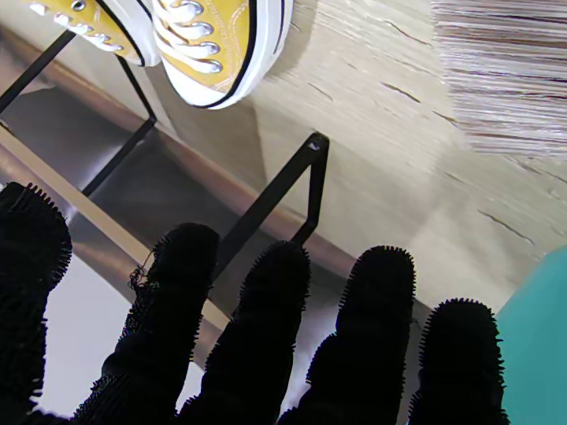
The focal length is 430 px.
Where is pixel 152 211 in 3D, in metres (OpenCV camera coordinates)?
(-0.183, -0.001, 0.578)

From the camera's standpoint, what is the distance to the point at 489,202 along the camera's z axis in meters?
0.29

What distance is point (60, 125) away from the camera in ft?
2.05

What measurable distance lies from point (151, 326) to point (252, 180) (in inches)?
16.80

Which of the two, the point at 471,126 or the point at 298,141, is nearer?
the point at 471,126

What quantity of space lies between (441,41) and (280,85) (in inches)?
5.25

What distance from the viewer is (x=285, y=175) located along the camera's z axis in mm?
328

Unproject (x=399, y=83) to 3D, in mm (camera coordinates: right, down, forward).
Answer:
(59, -69, 246)

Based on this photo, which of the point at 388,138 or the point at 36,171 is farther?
the point at 36,171

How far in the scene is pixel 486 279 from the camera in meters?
0.37

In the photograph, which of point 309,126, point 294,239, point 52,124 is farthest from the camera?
point 52,124

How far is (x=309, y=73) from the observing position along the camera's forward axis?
0.29 meters

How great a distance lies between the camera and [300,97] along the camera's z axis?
1.035 feet

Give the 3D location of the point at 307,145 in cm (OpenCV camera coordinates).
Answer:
(1.6, -5.0, 33.6)

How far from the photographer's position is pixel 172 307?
0.11 meters

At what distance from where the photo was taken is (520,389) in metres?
0.21

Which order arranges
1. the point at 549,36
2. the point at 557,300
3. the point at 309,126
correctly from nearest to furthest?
1. the point at 549,36
2. the point at 557,300
3. the point at 309,126

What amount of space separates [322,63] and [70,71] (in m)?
0.55

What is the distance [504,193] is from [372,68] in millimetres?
102

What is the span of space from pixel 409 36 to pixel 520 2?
0.05 m

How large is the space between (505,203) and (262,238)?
316 mm

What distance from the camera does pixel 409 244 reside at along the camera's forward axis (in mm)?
404

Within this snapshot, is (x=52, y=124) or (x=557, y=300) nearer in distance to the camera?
(x=557, y=300)
